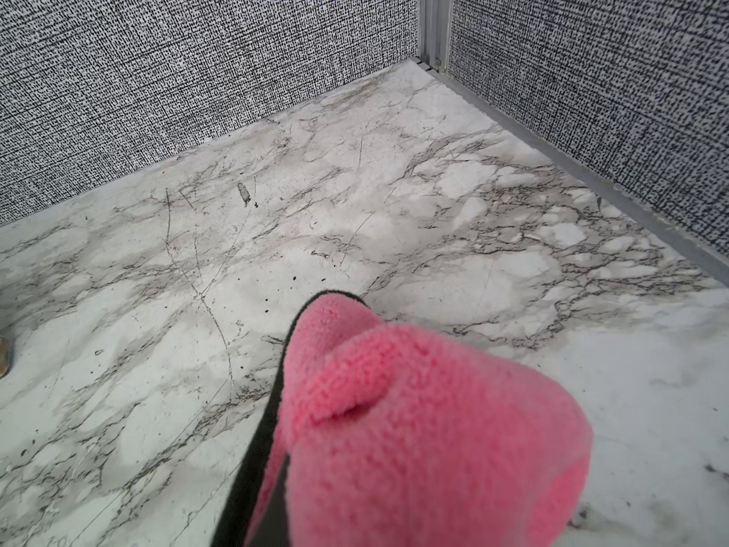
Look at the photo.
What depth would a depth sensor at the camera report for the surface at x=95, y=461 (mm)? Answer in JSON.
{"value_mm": 203}
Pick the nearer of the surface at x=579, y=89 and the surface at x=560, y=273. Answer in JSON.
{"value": "surface at x=560, y=273"}
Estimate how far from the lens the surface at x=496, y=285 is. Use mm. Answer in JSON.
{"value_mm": 243}
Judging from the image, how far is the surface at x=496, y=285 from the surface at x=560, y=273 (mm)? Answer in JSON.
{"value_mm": 45}
